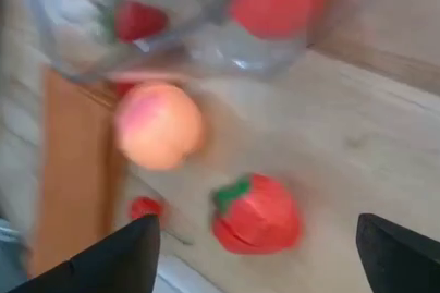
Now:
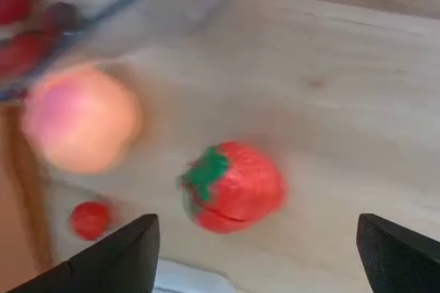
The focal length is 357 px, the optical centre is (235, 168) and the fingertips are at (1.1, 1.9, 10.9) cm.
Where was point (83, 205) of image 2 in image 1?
[141, 197]
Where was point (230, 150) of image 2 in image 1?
[256, 179]
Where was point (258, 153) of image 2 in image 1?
[282, 189]
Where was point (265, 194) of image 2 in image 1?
[275, 227]
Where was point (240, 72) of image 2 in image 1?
[291, 119]
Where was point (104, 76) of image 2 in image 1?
[184, 97]
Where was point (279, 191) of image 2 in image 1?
[292, 228]
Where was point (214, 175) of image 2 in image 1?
[235, 197]
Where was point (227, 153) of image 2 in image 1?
[252, 180]
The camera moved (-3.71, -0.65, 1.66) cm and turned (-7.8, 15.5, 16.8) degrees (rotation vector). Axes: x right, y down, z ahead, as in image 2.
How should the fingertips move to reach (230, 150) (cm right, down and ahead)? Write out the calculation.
Match in image 1: (256, 179)
Lens distortion: small
Without the rotation = (256, 179) rotated by (7.8, -15.5, -16.8) degrees = (154, 138)
Disparity in x = 154 − 230 = -76 px
Pixels from centre = 154 − 235 = -81 px
Depth = (focal length × move right − pixels from centre × move ahead) ÷ disparity = (357 × (-3.71) − (-81) × 1.66) ÷ (-76) = (-1324.47 − (-134.46)) ÷ (-76) = -1190.01 ÷ (-76) = 15.7 cm
Right of the camera = (x − centre x) × depth ÷ focal length = (230 − 235) × 15.7 ÷ 357 = -0.2 cm
Down from the camera = (y − centre y) × depth ÷ focal length = (150 − 168) × 15.7 ÷ 357 = -0.8 cm
Offset = (right, down, depth) − fingertips = (-0.2, -0.8, 15.7) − (1.1, 1.9, 10.9) = (-1.3, -2.7, 4.8) cm
If I closed now, would that point be between the fingertips? no
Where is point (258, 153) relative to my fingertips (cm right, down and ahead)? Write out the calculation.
Match in image 1: (282, 189)
Lens distortion: small
Without the rotation = (282, 189) rotated by (7.8, -15.5, -16.8) degrees = (183, 140)
Disparity in x = 183 − 258 = -75 px
Pixels from centre = 183 − 235 = -52 px
Depth = (focal length × move right − pixels from centre × move ahead) ÷ disparity = (357 × (-3.71) − (-52) × 1.66) ÷ (-75) = (-1324.47 − (-86.32)) ÷ (-75) = -1238.15 ÷ (-75) = 16.5 cm
Right of the camera = (x − centre x) × depth ÷ focal length = (258 − 235) × 16.5 ÷ 357 = 1.1 cm
Down from the camera = (y − centre y) × depth ÷ focal length = (153 − 168) × 16.5 ÷ 357 = -0.7 cm
Offset = (right, down, depth) − fingertips = (1.1, -0.7, 16.5) − (1.1, 1.9, 10.9) = (0.0, -2.6, 5.6) cm
If I closed now, would that point be between the fingertips? no
